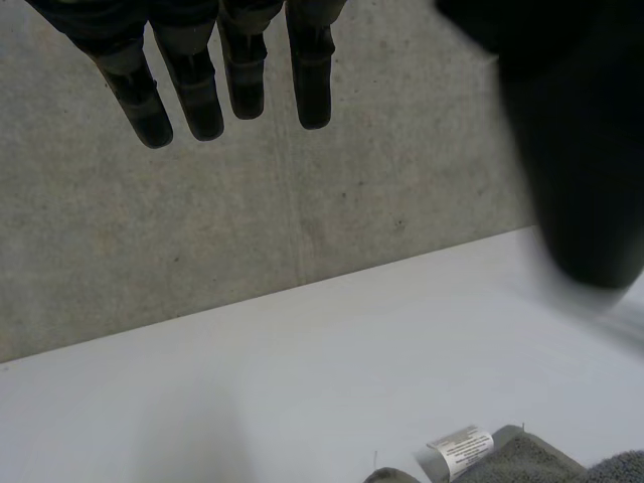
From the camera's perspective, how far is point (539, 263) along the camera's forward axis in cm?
72.5

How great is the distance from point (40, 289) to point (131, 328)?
143 millimetres

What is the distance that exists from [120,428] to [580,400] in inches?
19.45

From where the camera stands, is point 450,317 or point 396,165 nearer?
point 450,317

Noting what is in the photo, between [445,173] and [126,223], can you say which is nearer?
[126,223]

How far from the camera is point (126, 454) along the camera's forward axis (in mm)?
396

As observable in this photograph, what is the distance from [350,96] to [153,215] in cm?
38.6

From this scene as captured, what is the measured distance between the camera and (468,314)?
1.907 ft

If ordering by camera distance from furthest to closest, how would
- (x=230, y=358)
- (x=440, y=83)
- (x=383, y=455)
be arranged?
(x=440, y=83) > (x=230, y=358) > (x=383, y=455)

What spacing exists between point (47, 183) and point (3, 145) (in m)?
0.068

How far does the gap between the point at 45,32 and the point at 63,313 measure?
40.1 cm

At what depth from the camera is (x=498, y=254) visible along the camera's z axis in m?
0.783

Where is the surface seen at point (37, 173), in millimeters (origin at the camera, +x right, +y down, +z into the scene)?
(-404, -101, 554)

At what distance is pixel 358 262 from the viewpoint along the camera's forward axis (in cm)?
77.3

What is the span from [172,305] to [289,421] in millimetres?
344

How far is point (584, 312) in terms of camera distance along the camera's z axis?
1.831ft

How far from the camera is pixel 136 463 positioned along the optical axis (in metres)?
0.385

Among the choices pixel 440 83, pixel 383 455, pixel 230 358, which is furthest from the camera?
pixel 440 83

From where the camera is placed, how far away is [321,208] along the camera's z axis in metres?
0.719

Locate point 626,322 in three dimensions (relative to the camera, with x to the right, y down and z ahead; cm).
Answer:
(41.0, 10.5, 52.9)

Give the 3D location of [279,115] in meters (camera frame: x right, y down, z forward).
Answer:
(-0.072, -0.214, 0.651)

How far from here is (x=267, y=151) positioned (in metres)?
0.659

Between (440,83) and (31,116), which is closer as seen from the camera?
(31,116)
